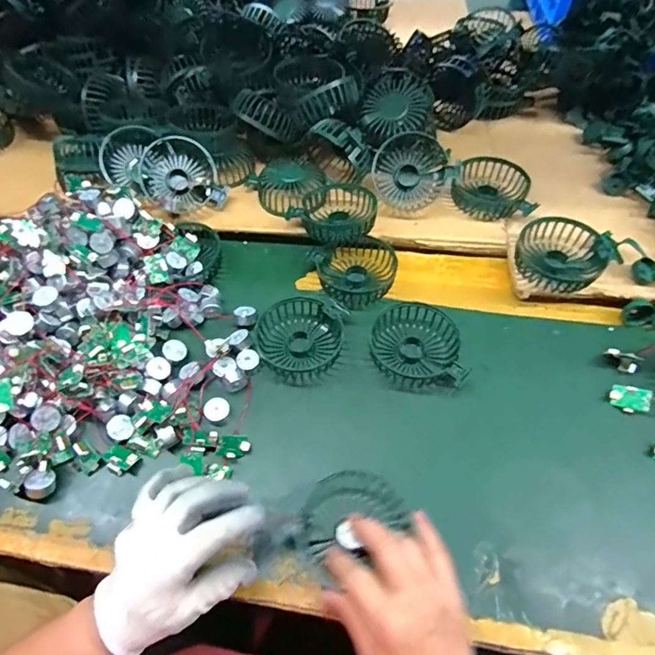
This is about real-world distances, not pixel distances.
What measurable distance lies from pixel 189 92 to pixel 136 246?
24.3 centimetres

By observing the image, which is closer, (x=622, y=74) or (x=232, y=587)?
(x=232, y=587)

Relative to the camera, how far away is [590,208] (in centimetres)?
58.2

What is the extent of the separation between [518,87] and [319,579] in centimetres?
73.9

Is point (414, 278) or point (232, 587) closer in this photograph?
point (232, 587)

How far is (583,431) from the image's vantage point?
1.449 ft

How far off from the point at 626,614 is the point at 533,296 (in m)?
0.29

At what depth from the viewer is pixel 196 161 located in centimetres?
59.1

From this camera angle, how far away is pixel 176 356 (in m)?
0.47

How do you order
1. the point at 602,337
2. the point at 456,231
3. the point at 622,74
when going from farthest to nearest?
the point at 622,74
the point at 456,231
the point at 602,337

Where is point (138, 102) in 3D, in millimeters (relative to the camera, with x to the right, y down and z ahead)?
(-262, -312, 631)

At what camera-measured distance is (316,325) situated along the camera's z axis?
502 millimetres

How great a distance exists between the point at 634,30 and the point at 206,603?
89.7cm

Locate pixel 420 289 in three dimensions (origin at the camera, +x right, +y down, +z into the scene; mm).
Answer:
(109, -45, 555)

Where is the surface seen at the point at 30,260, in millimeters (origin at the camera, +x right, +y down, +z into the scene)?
(-310, -70, 468)

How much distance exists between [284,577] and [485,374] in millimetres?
275

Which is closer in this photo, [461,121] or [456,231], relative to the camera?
[456,231]

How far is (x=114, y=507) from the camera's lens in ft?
1.30

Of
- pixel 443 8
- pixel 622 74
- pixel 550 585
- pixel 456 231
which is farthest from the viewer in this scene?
pixel 443 8

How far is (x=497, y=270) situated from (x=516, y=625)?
0.35m

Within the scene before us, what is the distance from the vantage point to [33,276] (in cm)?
47.3

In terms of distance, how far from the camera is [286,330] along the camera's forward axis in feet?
1.64

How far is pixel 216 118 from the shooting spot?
616mm
